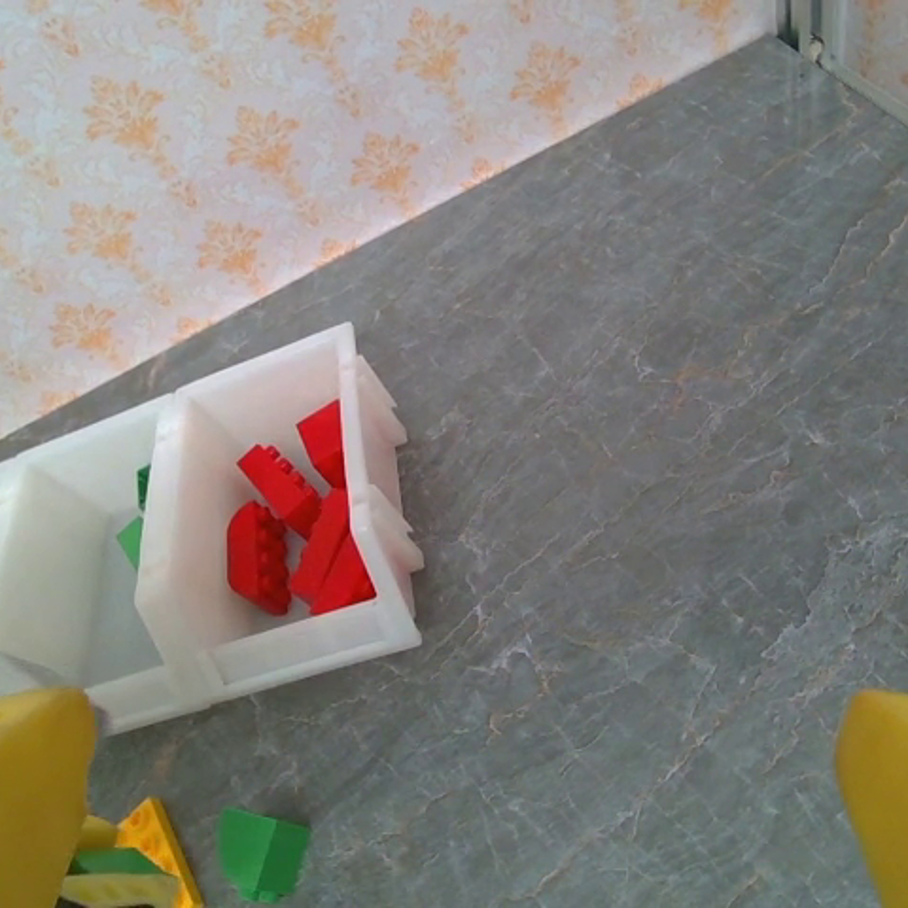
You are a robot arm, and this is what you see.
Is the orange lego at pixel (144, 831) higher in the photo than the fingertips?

No.

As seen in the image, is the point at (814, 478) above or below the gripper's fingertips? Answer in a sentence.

In the image, the point at (814, 478) is above the gripper's fingertips.

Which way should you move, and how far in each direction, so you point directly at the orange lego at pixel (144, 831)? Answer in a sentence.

The planar move that aligns the end effector with the orange lego at pixel (144, 831) is 6.5 inches left and 10.6 inches down.

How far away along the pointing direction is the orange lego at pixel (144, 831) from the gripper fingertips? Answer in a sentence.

The forward distance from the fingertips along the gripper's axis to the orange lego at pixel (144, 831) is 7.2 inches.

